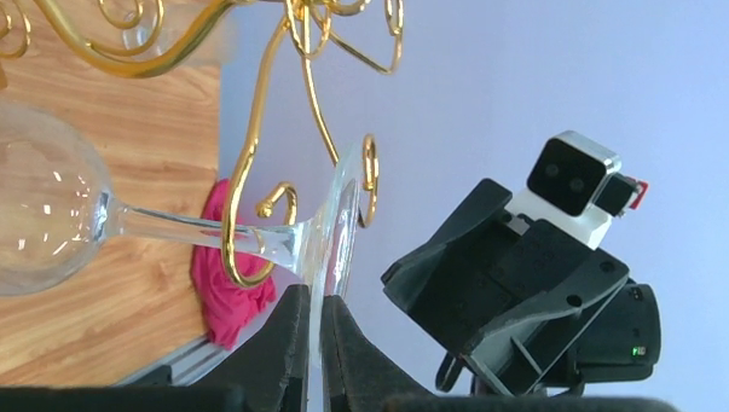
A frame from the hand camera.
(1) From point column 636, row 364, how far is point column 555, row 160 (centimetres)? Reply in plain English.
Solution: ~15.7 cm
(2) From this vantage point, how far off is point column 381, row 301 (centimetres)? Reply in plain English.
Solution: 85.3 cm or so.
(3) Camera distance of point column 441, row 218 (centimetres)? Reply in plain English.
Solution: Roughly 82.8 cm.
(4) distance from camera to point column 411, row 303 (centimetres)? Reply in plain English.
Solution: Point column 411, row 303 sits about 31.7 cm away.
